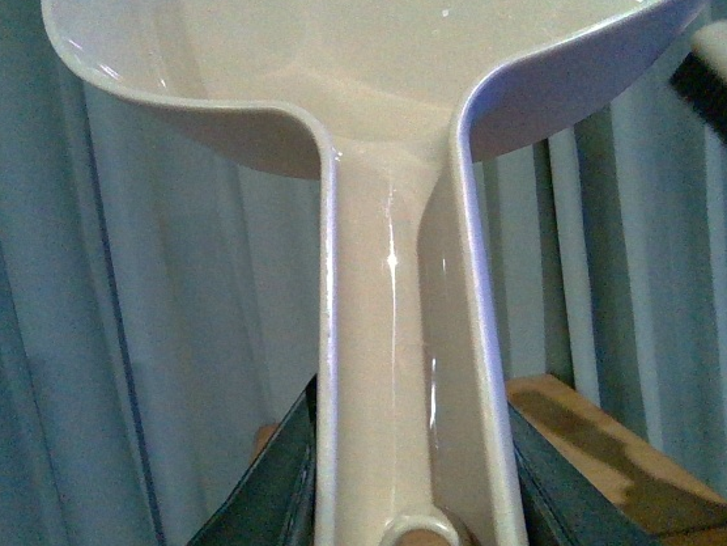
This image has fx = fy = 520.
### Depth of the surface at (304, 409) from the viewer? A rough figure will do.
9 cm.

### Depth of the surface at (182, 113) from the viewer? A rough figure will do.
11 cm.

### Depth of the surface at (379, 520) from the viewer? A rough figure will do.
8 cm.

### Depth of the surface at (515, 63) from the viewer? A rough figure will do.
10 cm.

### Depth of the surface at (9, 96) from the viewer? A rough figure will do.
61 cm.

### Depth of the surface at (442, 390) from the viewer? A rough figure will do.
9 cm.

